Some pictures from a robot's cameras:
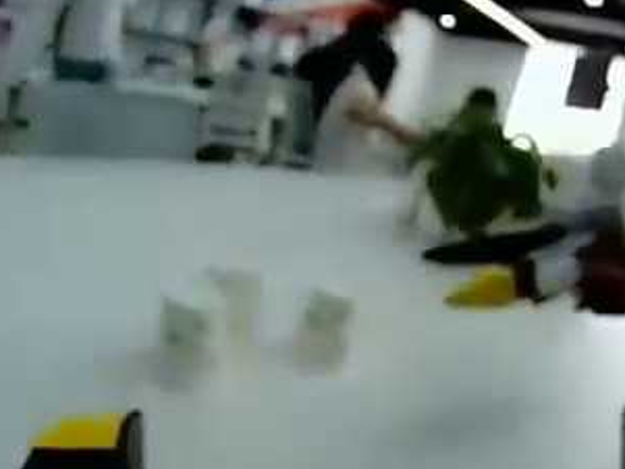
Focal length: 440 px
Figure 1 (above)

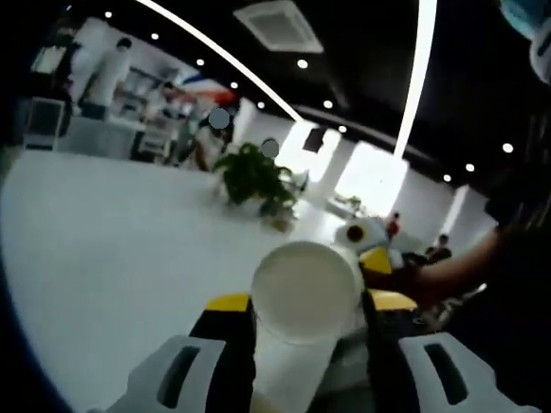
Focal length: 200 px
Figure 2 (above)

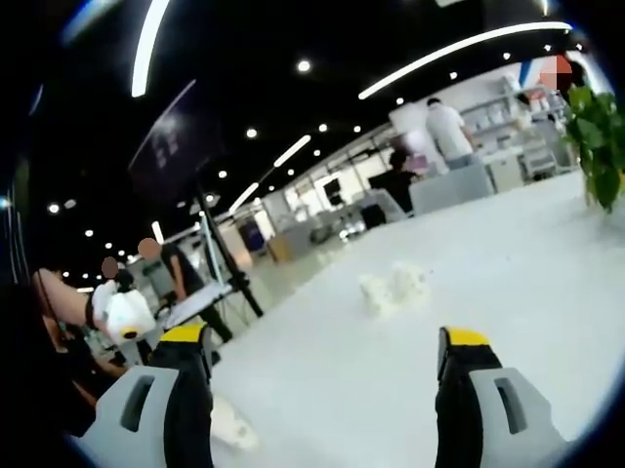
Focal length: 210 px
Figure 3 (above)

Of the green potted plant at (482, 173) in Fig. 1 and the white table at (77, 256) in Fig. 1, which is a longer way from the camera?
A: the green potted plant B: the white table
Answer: A
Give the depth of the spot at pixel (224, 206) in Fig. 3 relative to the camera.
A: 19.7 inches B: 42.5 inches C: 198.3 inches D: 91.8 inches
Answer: C
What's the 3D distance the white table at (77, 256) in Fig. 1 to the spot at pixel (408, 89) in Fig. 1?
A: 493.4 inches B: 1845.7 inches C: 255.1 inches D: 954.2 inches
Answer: C
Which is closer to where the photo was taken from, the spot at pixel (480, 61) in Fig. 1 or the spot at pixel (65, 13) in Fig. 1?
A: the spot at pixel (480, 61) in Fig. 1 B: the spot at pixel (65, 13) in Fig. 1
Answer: B
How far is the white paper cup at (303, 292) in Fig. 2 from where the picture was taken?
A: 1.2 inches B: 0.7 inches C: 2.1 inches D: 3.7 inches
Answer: D
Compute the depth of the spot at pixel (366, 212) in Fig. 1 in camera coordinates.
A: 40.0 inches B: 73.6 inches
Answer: A
